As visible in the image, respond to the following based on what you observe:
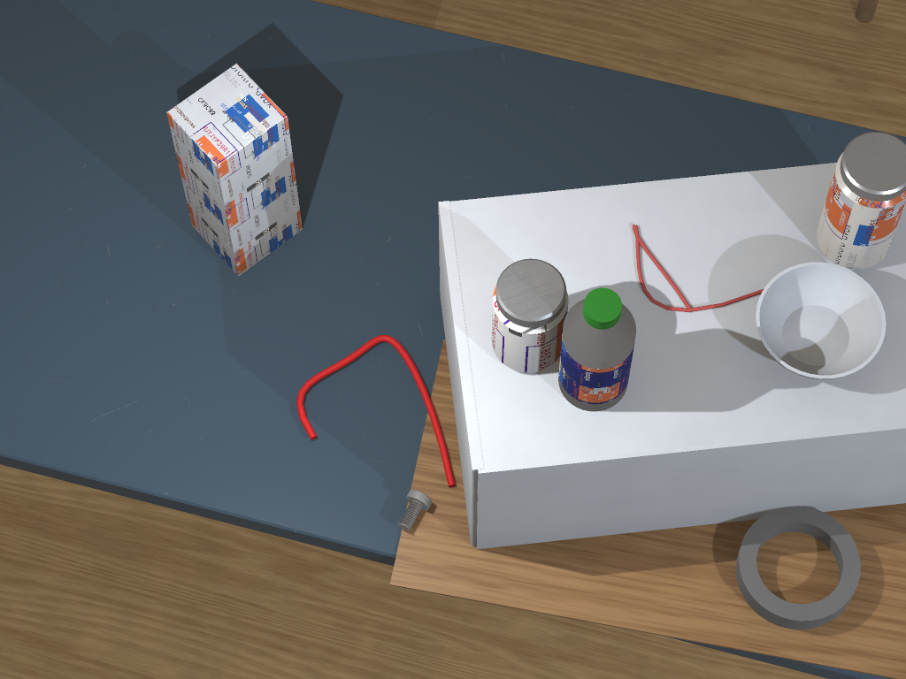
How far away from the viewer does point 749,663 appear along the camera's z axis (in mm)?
2937

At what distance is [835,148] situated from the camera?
2186 millimetres

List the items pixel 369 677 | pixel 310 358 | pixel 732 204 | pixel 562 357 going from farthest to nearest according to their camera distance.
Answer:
pixel 369 677, pixel 310 358, pixel 732 204, pixel 562 357

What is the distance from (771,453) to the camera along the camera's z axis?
187.9cm

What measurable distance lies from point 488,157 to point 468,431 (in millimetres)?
410

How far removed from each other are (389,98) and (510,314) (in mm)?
481

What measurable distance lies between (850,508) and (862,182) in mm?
352

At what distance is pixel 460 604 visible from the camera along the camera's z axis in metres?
2.973

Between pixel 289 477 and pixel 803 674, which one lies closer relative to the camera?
pixel 289 477

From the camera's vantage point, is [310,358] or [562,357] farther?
[310,358]

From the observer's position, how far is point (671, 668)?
9.626 feet

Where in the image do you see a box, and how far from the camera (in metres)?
(236, 168), 1.966 metres

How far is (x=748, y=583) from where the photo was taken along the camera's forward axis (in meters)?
1.967

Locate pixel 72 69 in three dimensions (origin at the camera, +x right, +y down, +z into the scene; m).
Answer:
(-0.376, -0.268, 2.227)

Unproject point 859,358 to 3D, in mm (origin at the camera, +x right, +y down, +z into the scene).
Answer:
(338, 16, 1869)

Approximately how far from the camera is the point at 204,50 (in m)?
2.236

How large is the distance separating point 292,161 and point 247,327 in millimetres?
174

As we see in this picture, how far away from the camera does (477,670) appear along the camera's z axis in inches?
115.49
